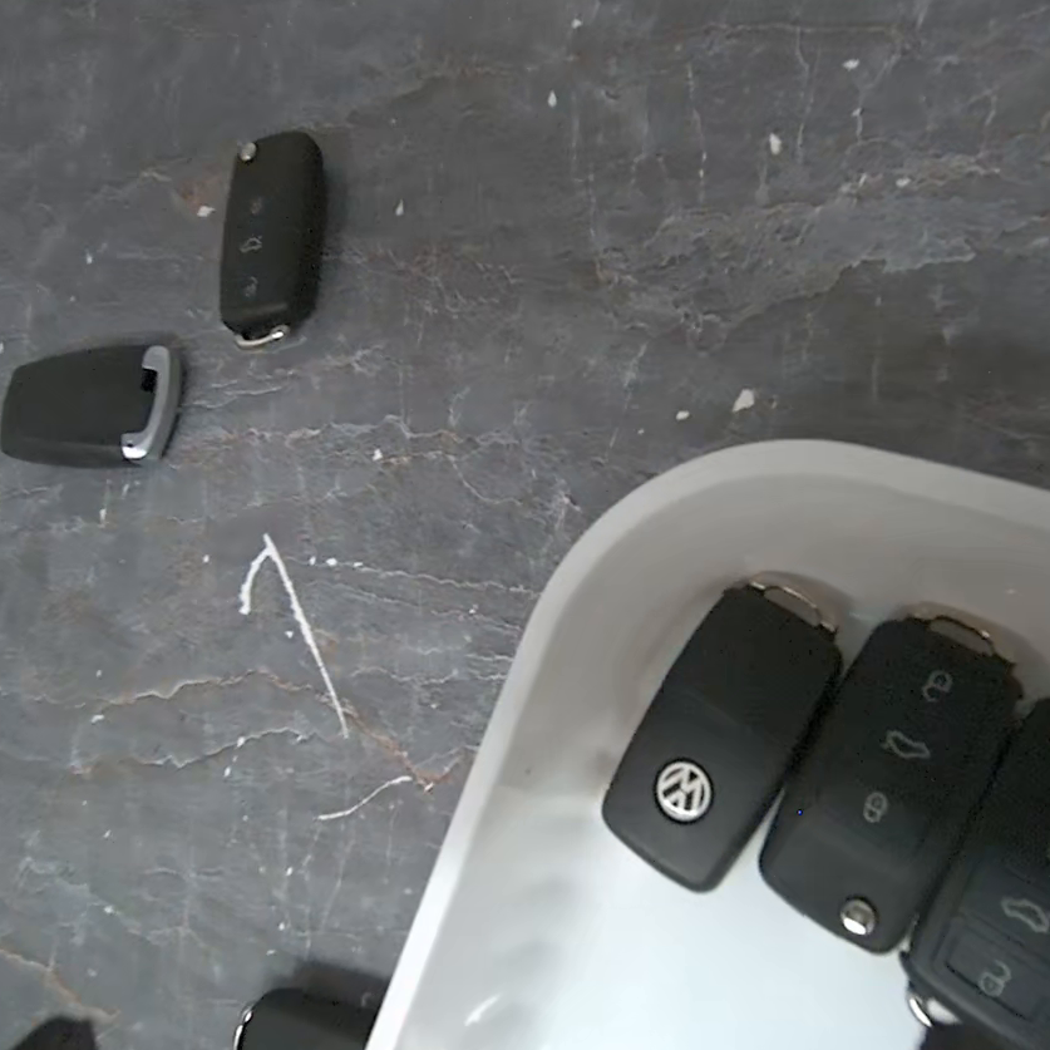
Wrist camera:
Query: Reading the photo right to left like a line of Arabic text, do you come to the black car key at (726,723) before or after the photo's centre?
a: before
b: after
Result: a
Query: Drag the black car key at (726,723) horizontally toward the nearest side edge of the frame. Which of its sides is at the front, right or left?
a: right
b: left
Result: a
